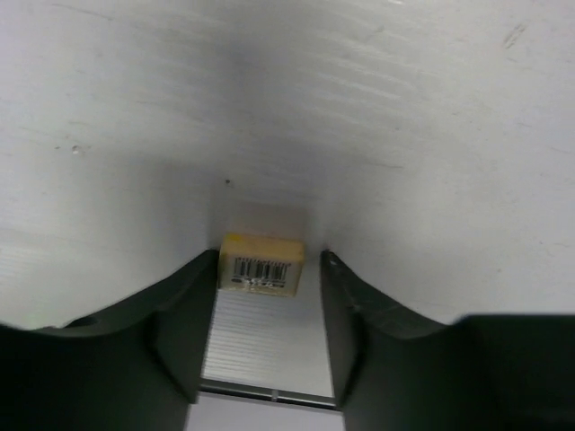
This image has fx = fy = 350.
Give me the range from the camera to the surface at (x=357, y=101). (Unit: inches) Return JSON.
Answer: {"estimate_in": 4.4}
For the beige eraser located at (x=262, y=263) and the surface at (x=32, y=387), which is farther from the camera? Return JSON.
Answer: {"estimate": "beige eraser located at (x=262, y=263)"}
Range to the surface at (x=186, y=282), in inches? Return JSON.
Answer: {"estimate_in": 4.1}
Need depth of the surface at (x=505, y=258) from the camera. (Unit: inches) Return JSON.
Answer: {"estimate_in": 5.8}
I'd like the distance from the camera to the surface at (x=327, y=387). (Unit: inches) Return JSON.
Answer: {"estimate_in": 8.2}
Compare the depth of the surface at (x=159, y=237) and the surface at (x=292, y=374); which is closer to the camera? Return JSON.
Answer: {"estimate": "surface at (x=159, y=237)"}
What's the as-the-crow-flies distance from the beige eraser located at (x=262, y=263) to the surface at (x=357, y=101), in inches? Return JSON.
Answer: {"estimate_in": 2.6}
